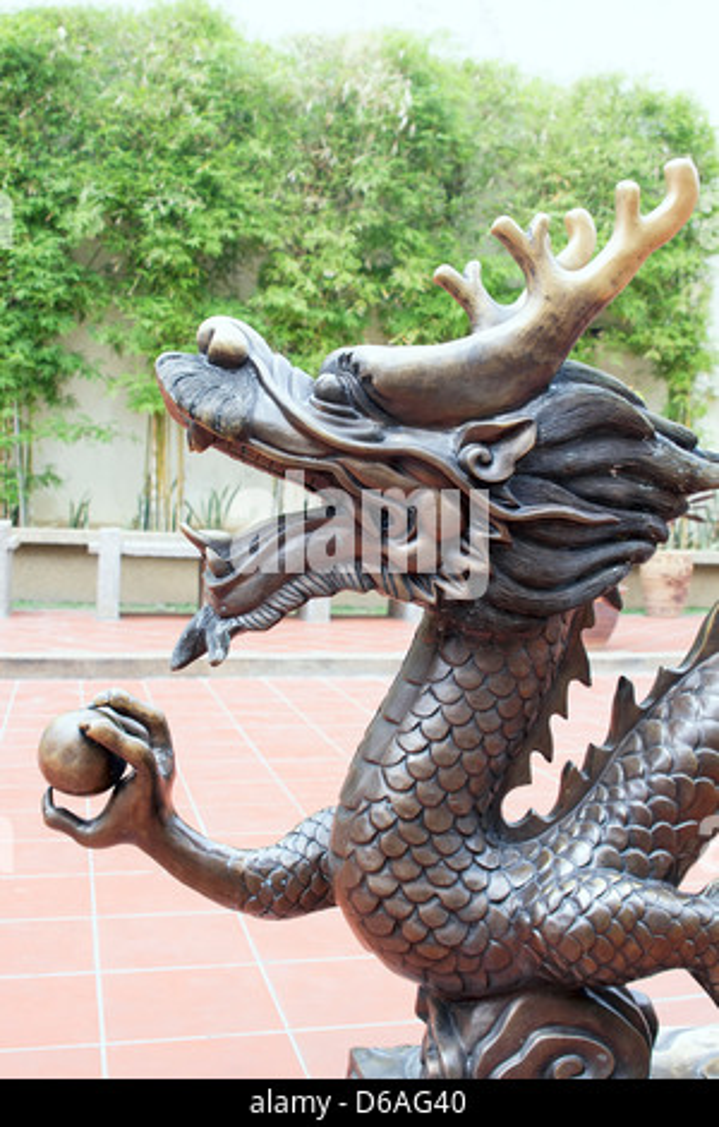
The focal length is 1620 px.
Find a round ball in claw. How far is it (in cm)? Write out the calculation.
Position in the image: (77, 756)
Edges: (53, 720), (101, 792)
Size in the image = √((101 - 53)² + (792 - 720)²) = 87 px
Physical size ≈ 10.5 cm
Distance = focal length · physical size / size in the image = 1620 · 10.5 / 87 = 195.5 cm
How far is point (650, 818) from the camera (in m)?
1.922
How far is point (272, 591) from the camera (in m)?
1.875
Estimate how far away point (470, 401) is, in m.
1.848
